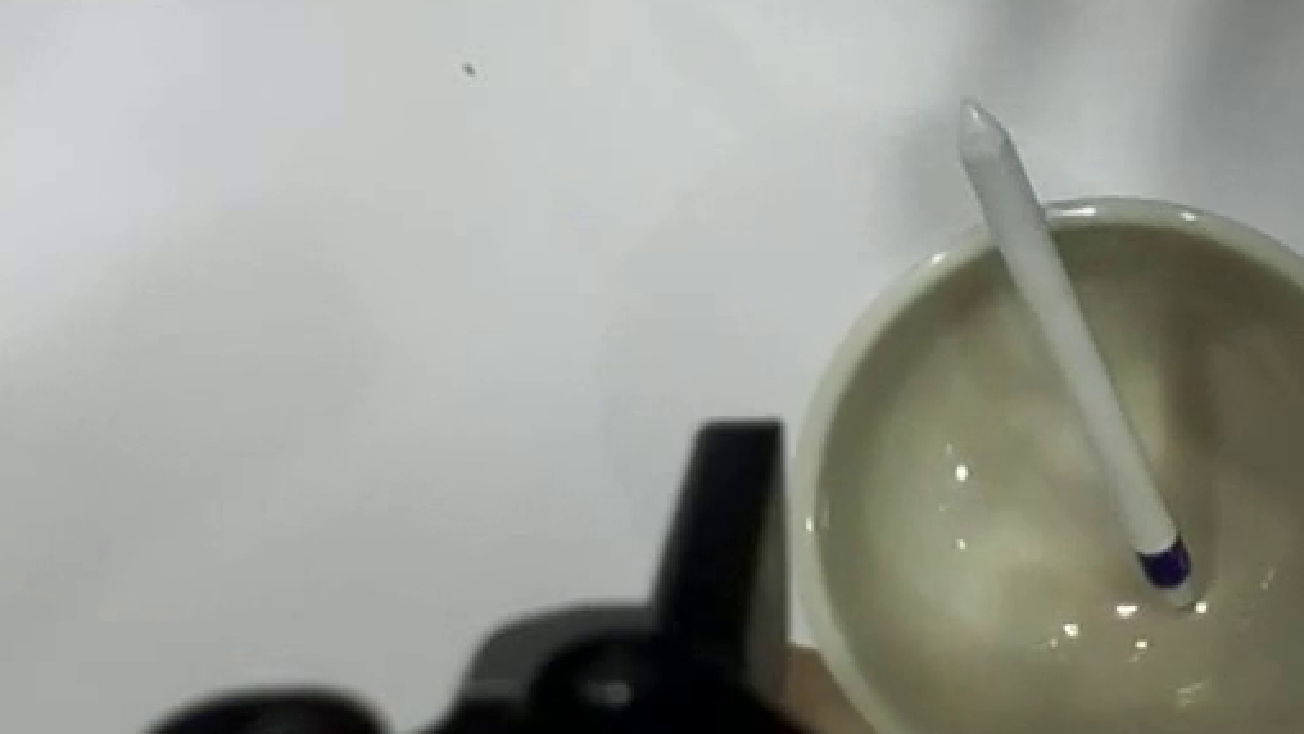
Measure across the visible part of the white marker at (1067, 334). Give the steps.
Actual size ≈ 12.5 cm
Opposite edges: (965, 107), (1188, 603)
Size in the image = √((1188 - 965)² + (603 - 107)²) = 544 px
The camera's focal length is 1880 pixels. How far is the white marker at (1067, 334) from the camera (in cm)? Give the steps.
Depth = focal length × actual size / size in the image = 1880 × 12.5 / 544 = 43.2 cm
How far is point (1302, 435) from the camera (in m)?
0.42
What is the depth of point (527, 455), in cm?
45.0
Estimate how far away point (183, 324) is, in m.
0.45
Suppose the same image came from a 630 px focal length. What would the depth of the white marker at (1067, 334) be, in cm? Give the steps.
Depth = focal length × actual size / size in the image = 630 × 12.5 / 544 = 14.5 cm
